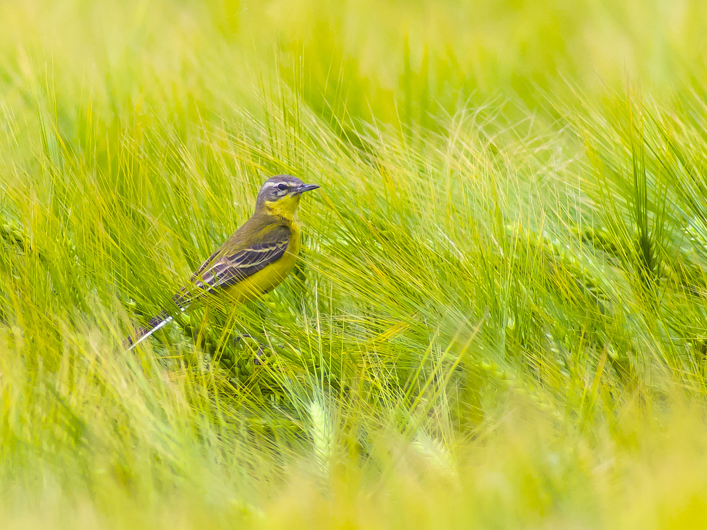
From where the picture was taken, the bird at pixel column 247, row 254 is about 42.8 centimetres away.
